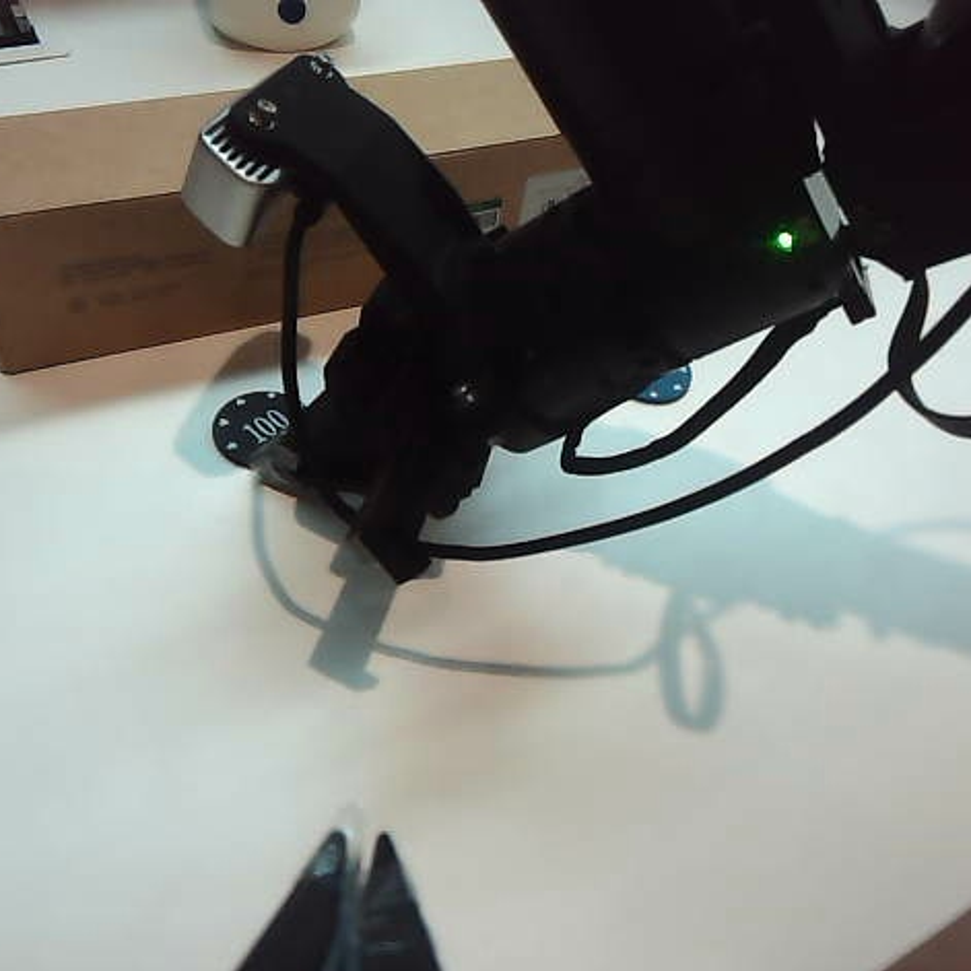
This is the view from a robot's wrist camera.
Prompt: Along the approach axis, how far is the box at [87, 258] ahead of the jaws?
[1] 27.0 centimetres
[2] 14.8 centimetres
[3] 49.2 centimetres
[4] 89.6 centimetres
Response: [1]

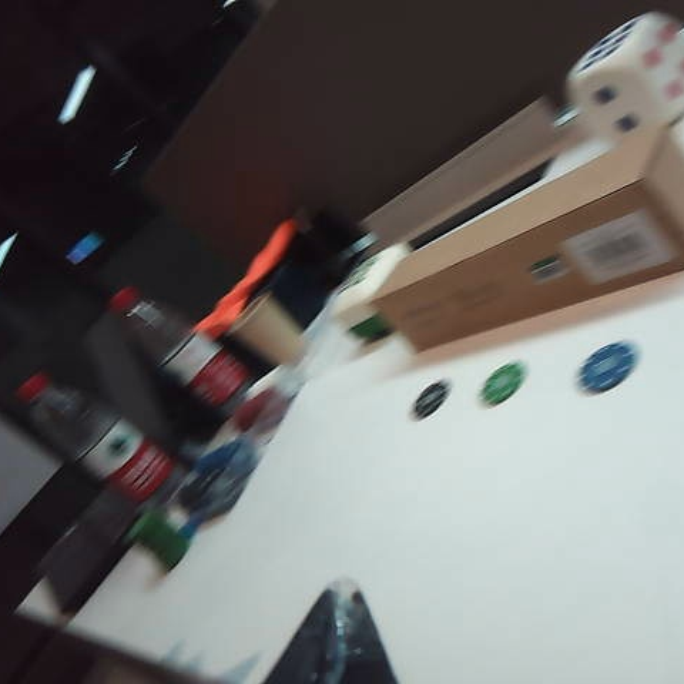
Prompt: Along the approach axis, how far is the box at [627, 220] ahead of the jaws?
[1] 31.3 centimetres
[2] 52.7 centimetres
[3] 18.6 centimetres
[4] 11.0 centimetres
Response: [1]

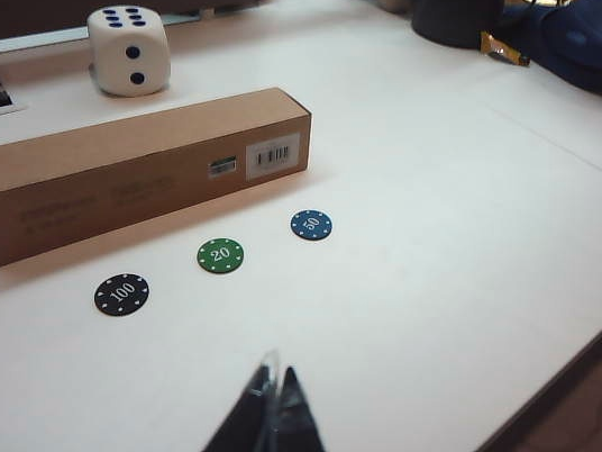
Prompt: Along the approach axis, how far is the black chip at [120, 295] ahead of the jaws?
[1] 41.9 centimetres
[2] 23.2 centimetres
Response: [2]

